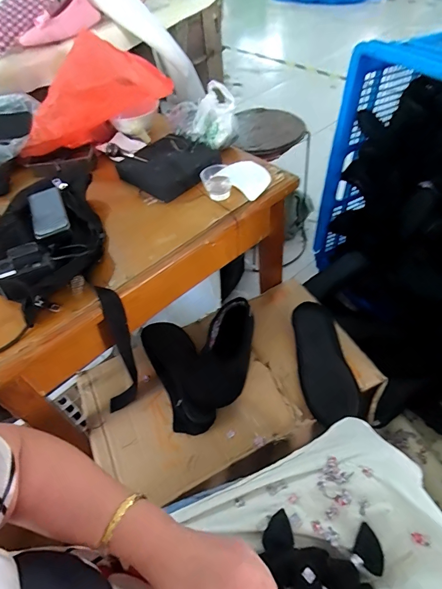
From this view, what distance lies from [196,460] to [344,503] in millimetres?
288

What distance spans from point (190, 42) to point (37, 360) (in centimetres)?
102.2

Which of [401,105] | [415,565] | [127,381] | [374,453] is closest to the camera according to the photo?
[415,565]

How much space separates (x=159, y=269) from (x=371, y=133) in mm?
708

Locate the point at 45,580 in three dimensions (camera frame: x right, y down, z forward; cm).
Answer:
(-11.5, 18.8, 23.9)

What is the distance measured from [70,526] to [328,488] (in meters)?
0.295

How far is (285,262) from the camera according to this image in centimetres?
131.6

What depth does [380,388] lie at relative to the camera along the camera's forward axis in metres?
0.713

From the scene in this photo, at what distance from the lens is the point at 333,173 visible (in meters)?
0.996

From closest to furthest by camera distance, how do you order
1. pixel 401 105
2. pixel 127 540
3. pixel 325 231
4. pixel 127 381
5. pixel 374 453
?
pixel 127 540, pixel 374 453, pixel 127 381, pixel 401 105, pixel 325 231

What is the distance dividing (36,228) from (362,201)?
92.8 cm

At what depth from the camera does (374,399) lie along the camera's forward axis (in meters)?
0.698

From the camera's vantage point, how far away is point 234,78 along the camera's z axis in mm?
2264

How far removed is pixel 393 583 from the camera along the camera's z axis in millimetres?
408

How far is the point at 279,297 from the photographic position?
834 millimetres

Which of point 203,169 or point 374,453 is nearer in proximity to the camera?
point 374,453

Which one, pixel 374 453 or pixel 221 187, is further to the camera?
pixel 221 187

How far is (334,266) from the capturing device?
101.1 cm

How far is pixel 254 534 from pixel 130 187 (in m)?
0.583

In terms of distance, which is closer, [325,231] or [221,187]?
[221,187]

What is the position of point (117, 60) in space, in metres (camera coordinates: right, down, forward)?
(-0.188, -0.425, 0.660)

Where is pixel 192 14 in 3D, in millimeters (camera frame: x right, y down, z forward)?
(-81, -800, 1039)

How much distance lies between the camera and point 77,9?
2.881ft
